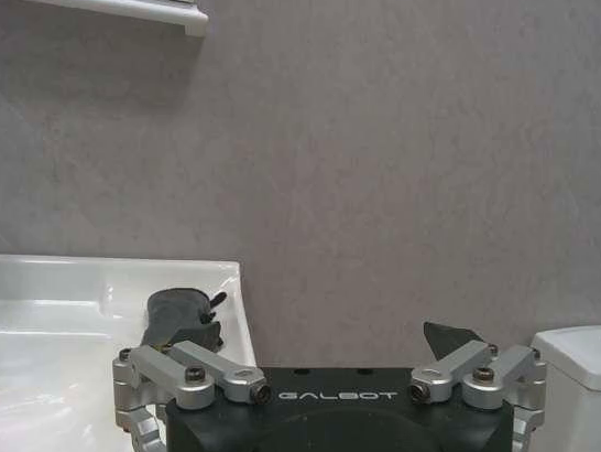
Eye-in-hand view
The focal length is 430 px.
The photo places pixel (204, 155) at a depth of 72 cm.
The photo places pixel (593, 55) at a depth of 83 cm.
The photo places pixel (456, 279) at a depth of 90 cm.
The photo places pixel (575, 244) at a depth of 95 cm.
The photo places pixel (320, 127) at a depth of 75 cm.
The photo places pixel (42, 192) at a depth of 68 cm.
